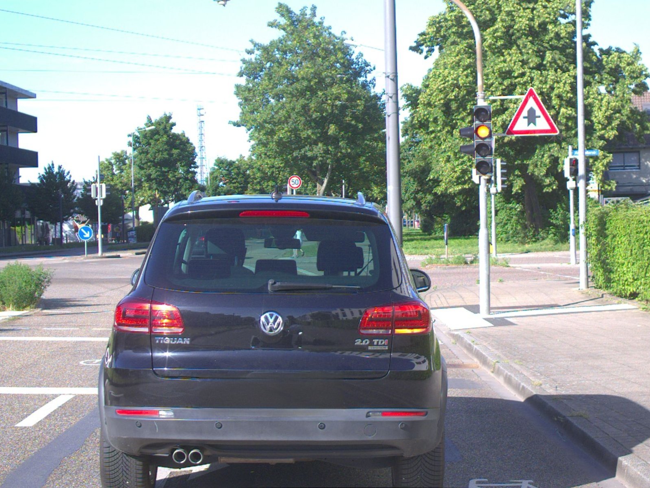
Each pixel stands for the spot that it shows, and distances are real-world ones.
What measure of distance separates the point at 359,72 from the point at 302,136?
431 cm

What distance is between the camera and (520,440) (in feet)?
32.6

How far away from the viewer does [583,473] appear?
860 cm

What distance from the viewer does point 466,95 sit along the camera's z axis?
5061 cm

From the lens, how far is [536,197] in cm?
6100

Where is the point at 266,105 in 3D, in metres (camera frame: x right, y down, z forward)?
(-2.99, -7.08, 71.49)

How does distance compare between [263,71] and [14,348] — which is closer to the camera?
[14,348]

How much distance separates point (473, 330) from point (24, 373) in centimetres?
776

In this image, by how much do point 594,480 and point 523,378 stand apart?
14.7ft

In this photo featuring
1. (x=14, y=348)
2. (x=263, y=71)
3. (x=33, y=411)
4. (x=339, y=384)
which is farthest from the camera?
(x=263, y=71)

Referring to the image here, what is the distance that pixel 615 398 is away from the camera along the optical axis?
11.3m

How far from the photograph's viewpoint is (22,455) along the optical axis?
908 cm

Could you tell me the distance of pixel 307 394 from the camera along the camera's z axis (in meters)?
6.86

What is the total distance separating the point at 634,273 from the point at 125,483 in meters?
16.7

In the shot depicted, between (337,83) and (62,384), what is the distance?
57.3 meters

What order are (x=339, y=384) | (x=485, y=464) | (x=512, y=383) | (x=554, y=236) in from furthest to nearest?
(x=554, y=236), (x=512, y=383), (x=485, y=464), (x=339, y=384)

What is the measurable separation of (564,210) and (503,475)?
146 feet

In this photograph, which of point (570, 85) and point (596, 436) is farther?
point (570, 85)

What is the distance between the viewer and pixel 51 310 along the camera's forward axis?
78.2 ft

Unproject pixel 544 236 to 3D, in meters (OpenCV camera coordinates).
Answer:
(8.51, -0.28, 53.85)

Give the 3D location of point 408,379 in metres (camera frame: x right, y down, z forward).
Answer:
(0.41, 0.67, 6.89)

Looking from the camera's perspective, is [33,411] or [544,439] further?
[33,411]

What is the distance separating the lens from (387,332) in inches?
268
